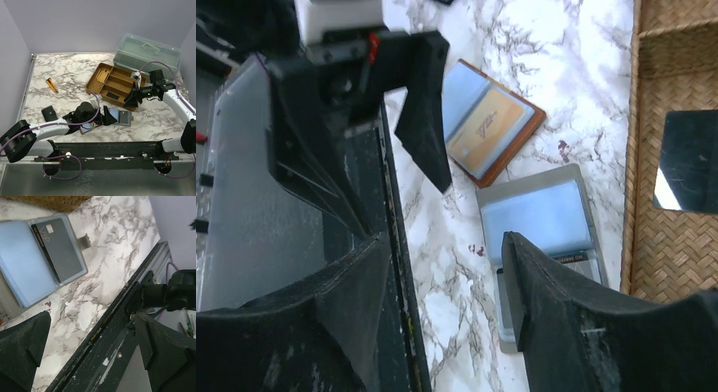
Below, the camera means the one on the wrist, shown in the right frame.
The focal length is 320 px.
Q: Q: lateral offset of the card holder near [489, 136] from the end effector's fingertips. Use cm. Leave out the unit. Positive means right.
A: +4.0
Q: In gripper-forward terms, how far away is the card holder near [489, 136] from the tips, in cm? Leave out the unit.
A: 19.5
